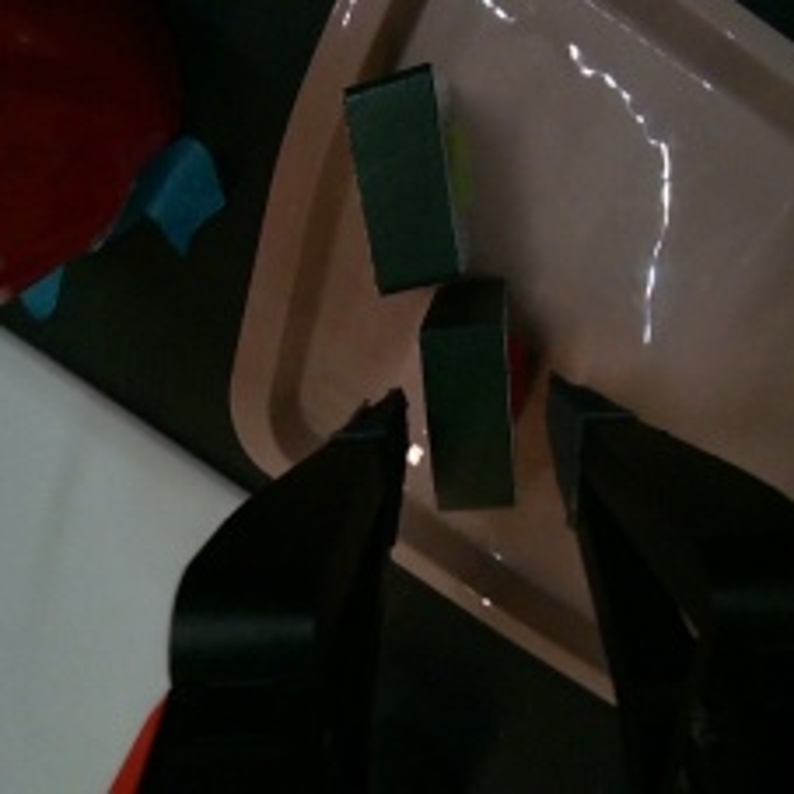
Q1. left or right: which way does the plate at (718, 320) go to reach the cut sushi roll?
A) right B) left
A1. B)

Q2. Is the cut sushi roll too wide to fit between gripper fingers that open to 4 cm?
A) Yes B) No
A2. B)

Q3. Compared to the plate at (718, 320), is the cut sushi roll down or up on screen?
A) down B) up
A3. B)

